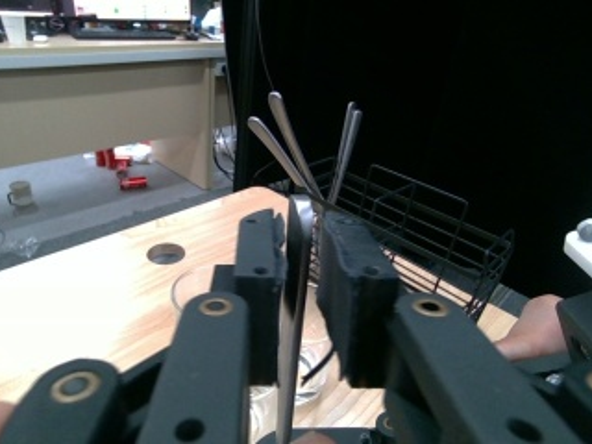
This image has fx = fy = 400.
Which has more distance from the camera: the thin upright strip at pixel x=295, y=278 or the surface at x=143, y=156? the surface at x=143, y=156
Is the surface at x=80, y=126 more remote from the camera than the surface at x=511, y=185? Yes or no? yes
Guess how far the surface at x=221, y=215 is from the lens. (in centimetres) 62.0cm
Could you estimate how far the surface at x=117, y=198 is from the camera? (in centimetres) 194.1cm
